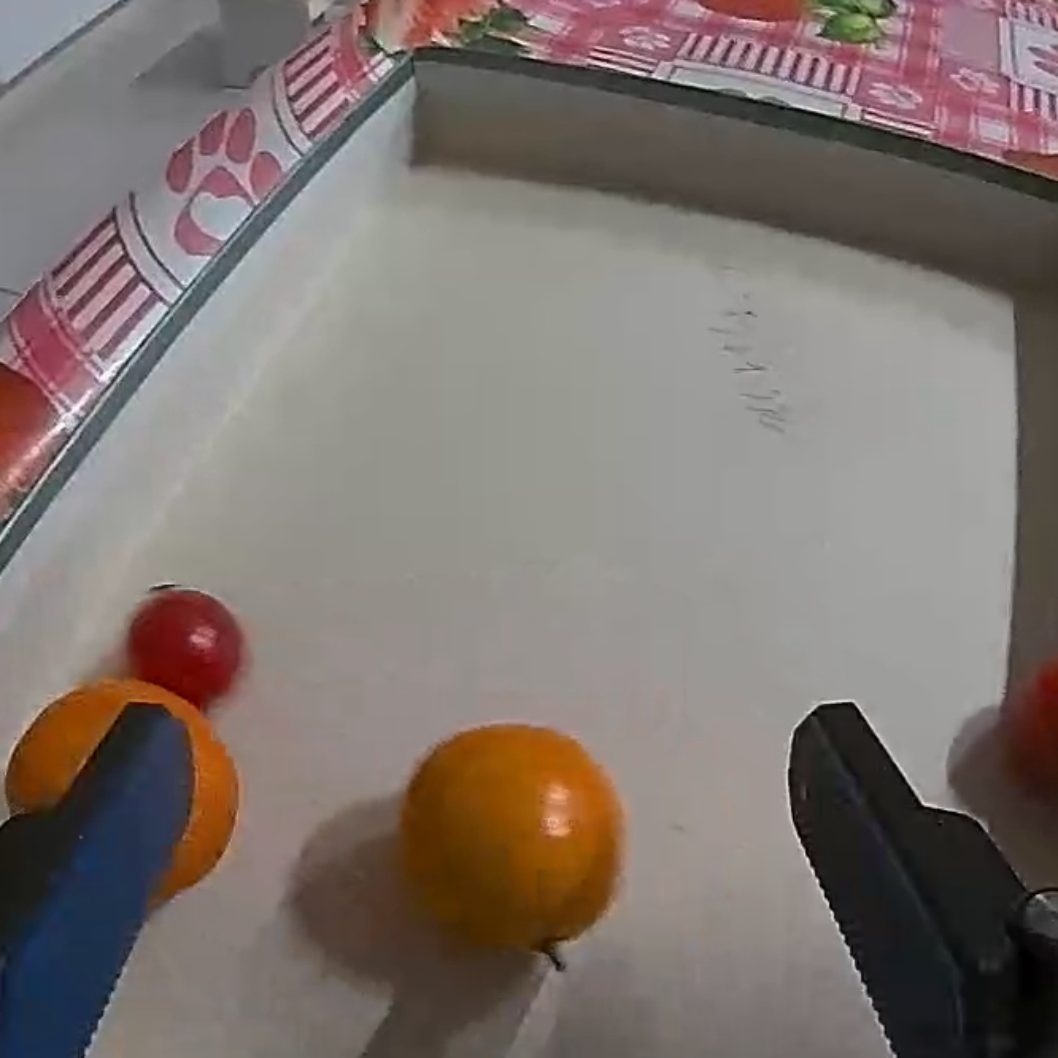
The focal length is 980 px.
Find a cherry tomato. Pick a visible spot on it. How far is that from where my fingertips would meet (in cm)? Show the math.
Where the fingertips would meet: pixel (487, 713), depth ~ 13.1 cm
Cherry tomato: pixel (183, 644), depth ~ 16.6 cm
Ahead = object depth - fingertip depth = 16.6 - 13.1 = 3.5 cm
Right of the fingertips ~ -5.4 cm
Down from the fingertips ~ -0.2 cm
Distance = sqrt(ahead**2 + right**2 + down**2) = sqrt(3.5**2 + (-5.4)**2 + (-0.2)**2) = 6.4 cm
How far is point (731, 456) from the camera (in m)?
0.21
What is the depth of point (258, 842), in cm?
16.1
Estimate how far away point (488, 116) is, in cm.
27.6
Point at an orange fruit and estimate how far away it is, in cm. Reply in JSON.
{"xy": [510, 823], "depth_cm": 13.1}
